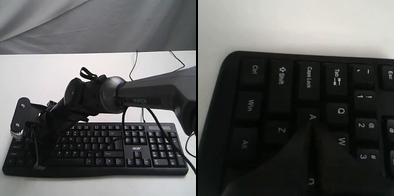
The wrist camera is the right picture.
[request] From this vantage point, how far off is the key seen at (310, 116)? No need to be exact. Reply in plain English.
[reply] The distance from the camera to the key seen at (310, 116) is 13 centimetres.
